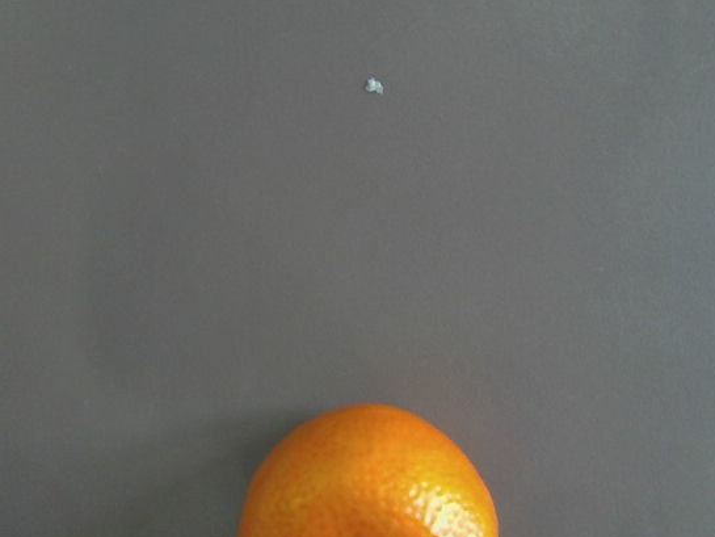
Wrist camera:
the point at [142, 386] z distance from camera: 8 inches.
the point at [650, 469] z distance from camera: 8 inches.
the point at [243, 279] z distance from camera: 8 inches.
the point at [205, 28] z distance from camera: 8 inches.
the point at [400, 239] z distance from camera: 8 inches.
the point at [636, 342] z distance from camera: 8 inches.
